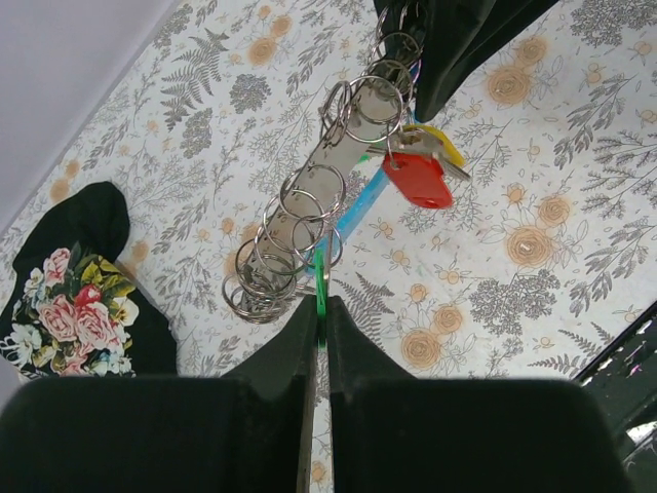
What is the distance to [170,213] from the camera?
1.781 ft

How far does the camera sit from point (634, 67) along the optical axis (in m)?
0.380

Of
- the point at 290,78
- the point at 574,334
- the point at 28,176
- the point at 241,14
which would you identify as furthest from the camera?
the point at 28,176

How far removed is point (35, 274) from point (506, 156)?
61.2 centimetres

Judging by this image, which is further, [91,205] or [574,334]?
[91,205]

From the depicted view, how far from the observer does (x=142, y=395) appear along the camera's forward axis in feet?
0.110

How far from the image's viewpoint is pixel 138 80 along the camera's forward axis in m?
0.600

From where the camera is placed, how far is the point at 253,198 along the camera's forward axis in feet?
1.647

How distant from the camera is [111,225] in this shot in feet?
1.817

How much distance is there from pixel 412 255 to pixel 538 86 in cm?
21.6

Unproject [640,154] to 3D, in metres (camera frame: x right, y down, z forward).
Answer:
(0.289, -0.091, 0.369)

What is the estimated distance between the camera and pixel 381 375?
7.8 centimetres

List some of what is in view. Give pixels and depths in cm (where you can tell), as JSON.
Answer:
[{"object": "red key", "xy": [416, 176], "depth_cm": 16.6}, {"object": "keyring", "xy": [309, 205]}, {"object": "green key", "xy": [320, 285]}]

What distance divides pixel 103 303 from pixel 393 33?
19.34 inches

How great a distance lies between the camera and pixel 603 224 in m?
0.371

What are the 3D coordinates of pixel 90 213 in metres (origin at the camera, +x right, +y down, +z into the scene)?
(-0.336, -0.054, 0.554)

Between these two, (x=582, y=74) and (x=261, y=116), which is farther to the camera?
(x=261, y=116)

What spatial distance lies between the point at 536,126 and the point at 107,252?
552mm
